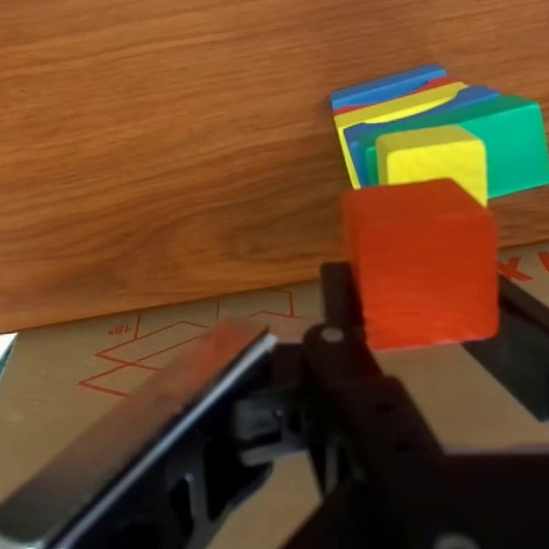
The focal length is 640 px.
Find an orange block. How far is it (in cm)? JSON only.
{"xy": [421, 230], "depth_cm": 13.9}
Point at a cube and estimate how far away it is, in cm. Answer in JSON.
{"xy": [440, 151], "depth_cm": 19.8}
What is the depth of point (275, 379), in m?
0.120
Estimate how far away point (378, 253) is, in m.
0.139
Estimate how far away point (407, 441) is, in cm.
9.0
